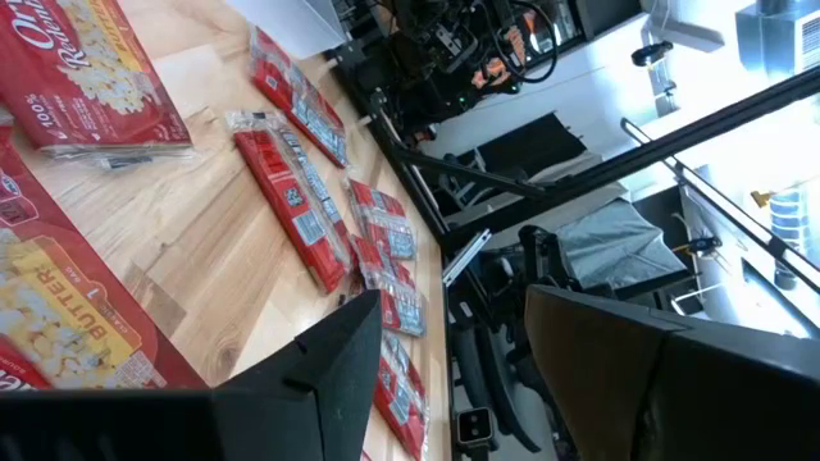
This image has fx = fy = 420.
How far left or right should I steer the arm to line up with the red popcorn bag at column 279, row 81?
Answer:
left 164 mm
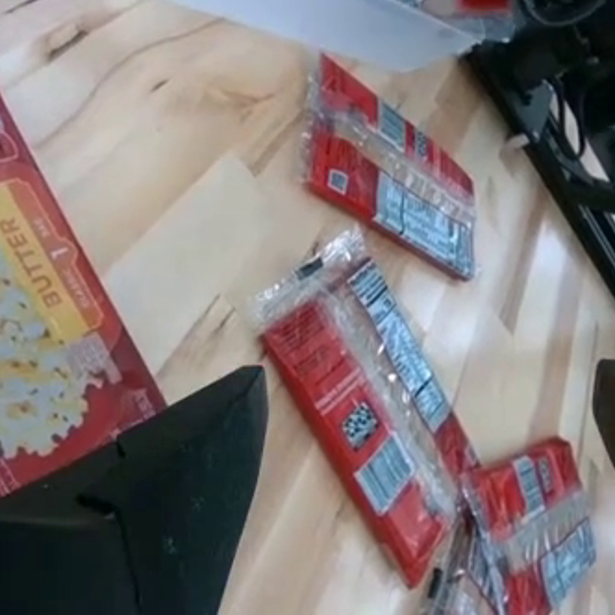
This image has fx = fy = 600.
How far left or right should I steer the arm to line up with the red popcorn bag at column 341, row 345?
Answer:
left 29 mm
